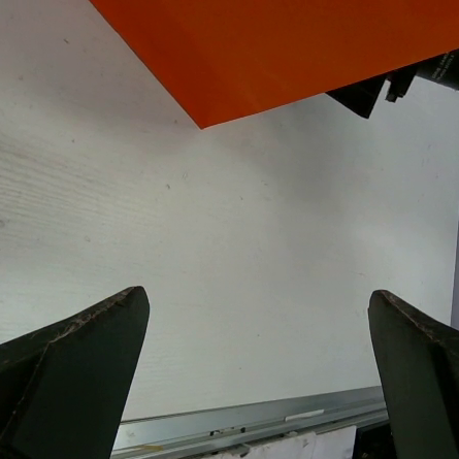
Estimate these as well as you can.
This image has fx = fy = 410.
How far is the bag at pixel x=309, y=41 laterally from where the fingertips are? In mm, please.
right: 27

Along the approach axis only, how far from the fingertips to the bag at pixel x=309, y=41? In mm, please. Leave out the unit.
166

What forward advance puts the fingertips level with the metal rail at pixel x=258, y=423? In mm, please. Leave out the unit.
46

